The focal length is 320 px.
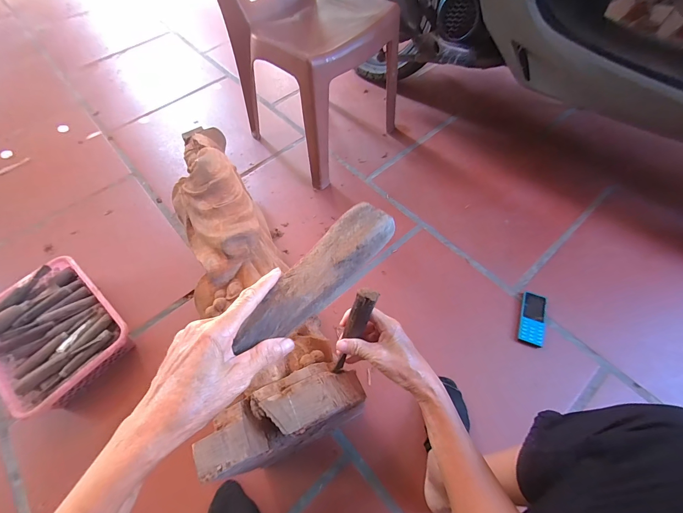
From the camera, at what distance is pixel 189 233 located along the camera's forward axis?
63.0 centimetres

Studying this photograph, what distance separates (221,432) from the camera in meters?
0.39

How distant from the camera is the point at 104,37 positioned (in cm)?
153.7

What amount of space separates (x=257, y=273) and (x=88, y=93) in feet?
4.41

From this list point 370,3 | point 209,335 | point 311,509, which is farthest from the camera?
point 370,3

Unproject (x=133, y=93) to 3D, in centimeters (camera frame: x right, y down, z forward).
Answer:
(-82.8, -64.8, 127.2)

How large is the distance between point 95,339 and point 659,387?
1256 mm

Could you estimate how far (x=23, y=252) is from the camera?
88.8 centimetres

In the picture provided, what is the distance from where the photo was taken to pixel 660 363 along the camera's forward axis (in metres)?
0.72

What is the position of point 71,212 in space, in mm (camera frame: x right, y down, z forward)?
(-818, -134, 966)

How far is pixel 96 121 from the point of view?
1200mm

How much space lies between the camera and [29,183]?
1.04m

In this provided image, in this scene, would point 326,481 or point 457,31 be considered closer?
point 326,481

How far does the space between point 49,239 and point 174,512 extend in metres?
0.82

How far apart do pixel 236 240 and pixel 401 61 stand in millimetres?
954

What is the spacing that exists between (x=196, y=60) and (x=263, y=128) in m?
0.58

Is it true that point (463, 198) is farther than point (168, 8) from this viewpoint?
No

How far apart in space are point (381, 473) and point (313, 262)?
1.651 feet

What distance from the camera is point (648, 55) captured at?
76.4 cm

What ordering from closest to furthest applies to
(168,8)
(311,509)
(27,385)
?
(311,509) → (27,385) → (168,8)

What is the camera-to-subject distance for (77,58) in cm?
147.7

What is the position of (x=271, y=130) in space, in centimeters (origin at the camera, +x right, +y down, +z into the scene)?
(-25.2, -45.2, 114.9)

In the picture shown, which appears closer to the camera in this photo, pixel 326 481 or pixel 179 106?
pixel 326 481
